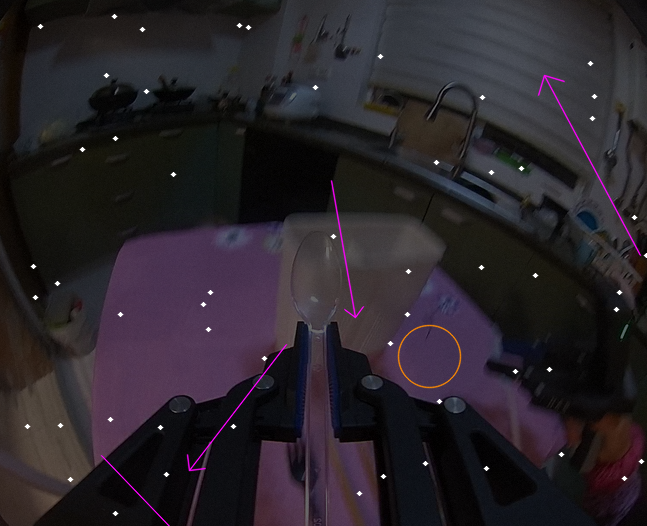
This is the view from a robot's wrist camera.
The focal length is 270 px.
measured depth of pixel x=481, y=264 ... 31.3 inches
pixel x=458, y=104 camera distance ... 43.4 inches
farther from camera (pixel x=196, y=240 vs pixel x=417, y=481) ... pixel x=196, y=240
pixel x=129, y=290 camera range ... 11.9 inches
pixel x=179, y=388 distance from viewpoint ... 8.8 inches
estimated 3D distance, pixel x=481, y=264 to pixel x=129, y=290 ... 37.4 inches
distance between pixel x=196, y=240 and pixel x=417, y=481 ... 18.3 inches
